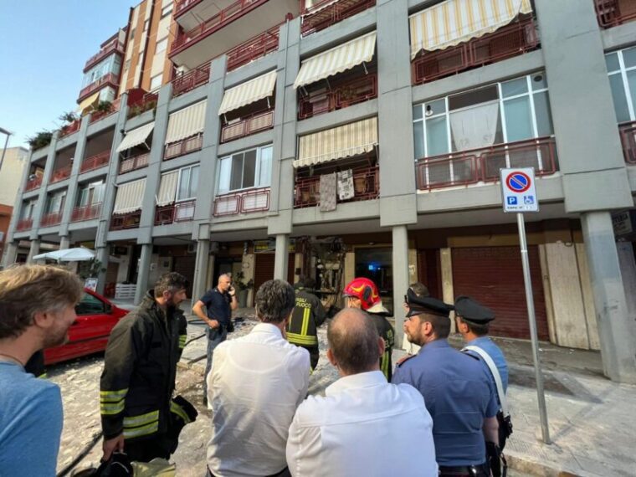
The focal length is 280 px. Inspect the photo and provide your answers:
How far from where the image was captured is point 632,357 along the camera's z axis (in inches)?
199

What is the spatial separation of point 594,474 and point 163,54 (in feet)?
92.1

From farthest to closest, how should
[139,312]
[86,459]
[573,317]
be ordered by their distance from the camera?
[573,317]
[86,459]
[139,312]

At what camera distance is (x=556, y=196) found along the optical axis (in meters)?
6.11

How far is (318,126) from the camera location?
31.9 ft

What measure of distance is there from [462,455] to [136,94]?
71.1ft

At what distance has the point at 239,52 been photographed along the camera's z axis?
1288cm

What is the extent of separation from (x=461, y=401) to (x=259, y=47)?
15.1 m

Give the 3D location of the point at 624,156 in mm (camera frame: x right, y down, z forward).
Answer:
(6465, -1737, 5797)

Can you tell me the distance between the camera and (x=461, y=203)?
6.97 metres

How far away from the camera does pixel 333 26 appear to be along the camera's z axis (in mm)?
10000

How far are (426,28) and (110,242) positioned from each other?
685 inches

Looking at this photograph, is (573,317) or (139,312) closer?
(139,312)

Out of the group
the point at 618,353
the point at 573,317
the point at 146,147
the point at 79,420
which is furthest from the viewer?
the point at 146,147

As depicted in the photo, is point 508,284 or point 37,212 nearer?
point 508,284

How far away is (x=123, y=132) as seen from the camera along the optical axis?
16.0 meters

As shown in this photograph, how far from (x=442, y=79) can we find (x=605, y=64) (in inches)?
134

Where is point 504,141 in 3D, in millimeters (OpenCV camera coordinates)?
(4829, -2507, 7133)

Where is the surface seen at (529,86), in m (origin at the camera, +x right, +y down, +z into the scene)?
(5.38, -3.87, 7.00)

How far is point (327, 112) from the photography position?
9.73m

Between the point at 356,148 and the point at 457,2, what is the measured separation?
504 cm

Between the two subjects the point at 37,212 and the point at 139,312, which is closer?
the point at 139,312

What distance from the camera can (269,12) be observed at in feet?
41.9
